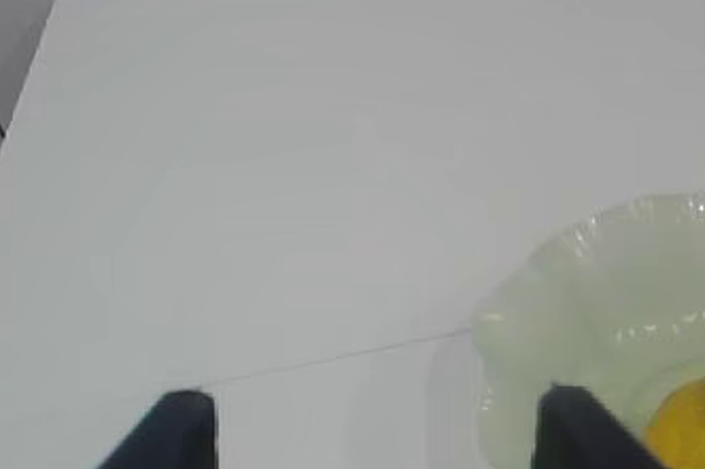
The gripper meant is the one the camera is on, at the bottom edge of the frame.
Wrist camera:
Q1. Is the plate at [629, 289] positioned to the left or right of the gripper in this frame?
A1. right

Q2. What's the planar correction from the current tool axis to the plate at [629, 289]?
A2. right 13.2 cm; down 15.9 cm

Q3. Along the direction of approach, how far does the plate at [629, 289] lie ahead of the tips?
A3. ~36.5 cm

